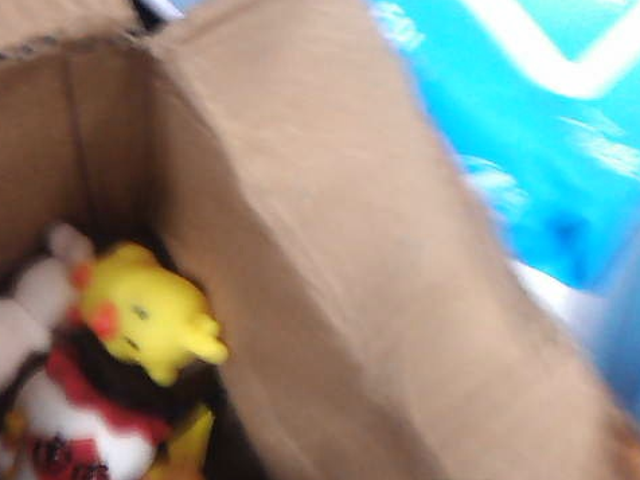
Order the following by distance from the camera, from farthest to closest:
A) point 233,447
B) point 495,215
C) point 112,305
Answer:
point 233,447, point 112,305, point 495,215

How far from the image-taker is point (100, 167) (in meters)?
0.205

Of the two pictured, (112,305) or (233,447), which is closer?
(112,305)

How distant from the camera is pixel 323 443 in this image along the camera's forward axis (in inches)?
7.27

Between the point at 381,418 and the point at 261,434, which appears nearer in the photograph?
the point at 381,418

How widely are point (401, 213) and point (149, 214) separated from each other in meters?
0.113

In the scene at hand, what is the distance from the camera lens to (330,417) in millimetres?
175

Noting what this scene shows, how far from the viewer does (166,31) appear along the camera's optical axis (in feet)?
0.533

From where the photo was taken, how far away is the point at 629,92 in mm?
190

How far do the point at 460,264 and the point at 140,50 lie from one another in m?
0.101

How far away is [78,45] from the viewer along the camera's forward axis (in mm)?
156

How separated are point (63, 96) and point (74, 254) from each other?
76 millimetres

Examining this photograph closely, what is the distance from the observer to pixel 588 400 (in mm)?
156

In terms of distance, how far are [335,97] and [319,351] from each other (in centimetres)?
6.8

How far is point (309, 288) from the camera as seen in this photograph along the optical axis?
153 millimetres

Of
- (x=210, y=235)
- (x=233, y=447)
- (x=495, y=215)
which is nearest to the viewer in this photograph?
(x=495, y=215)

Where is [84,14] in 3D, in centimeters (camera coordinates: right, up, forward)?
(-6.0, 5.8, 15.7)

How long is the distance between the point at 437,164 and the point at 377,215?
0.024 m

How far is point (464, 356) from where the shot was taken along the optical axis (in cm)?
15.0

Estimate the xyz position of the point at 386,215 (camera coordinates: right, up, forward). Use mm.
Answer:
(17, 6, 157)

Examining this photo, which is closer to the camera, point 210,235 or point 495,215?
point 495,215

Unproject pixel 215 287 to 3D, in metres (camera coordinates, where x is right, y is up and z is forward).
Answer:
(-0.035, -0.016, 0.207)

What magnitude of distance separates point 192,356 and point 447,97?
12.7cm
